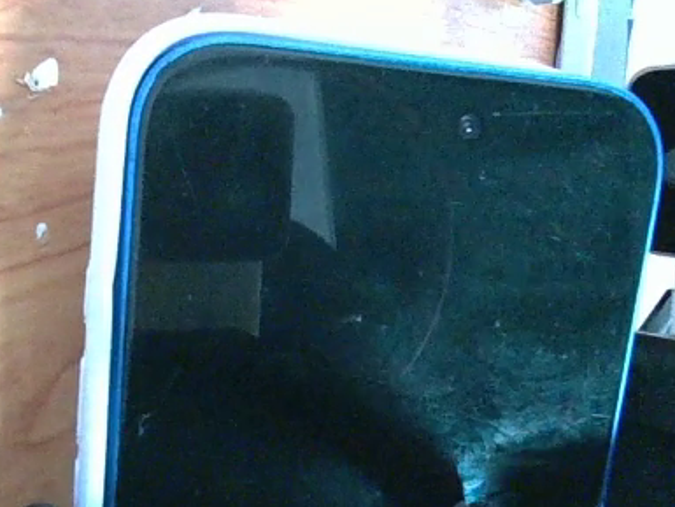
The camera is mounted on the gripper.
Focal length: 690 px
Q1. Depth of the blue-rimmed phone at (395, 346) from the viewer in centimetres? Format: JSON
A1. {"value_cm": 11.3}

Q2. What's the range from the camera to the pale lilac phone case at (100, 399) in centimetres? Format: JSON
A2. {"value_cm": 9.1}

Q3. camera-to-point at (537, 200) minus camera-to-point at (209, 72) in centimetres? Format: JSON
A3. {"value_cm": 3.0}

Q4. Estimate the distance from the camera to the point at (127, 334). Report lengths in centimetres. Format: JSON
A4. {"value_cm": 8.9}

